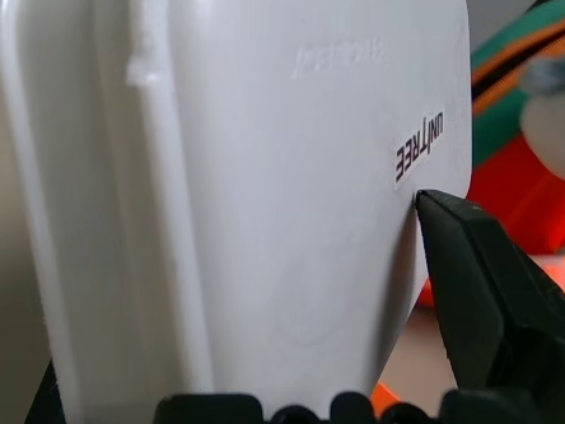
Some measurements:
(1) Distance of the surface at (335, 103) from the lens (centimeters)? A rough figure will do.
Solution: 9
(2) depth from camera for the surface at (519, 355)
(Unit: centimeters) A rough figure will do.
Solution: 8
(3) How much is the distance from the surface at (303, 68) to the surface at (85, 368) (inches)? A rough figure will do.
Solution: 2
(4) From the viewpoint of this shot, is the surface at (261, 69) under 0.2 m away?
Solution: yes
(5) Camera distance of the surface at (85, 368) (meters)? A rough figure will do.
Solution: 0.07
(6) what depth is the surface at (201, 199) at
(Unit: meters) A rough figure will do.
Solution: 0.07
